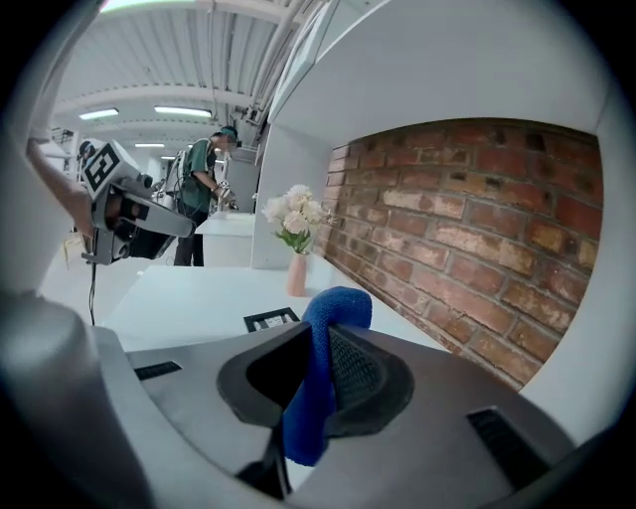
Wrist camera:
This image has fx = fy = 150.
Depth reading at the spot at [255, 154], in inches?
Answer: About 100.4 inches.
From the spot at [255, 154], how far is the cloth at [324, 368], in inches?
Answer: About 133.4 inches.
Judging from the image, how far is the spot at [201, 309] from the spot at [353, 303], in inches?
Answer: About 13.4 inches.
camera to the cloth at [324, 368] distance pls
(in inches)
Answer: About 3.8 inches.
Between the spot at [201, 309] and the spot at [353, 303], which is further from where the shot was taken?
Answer: The spot at [201, 309].
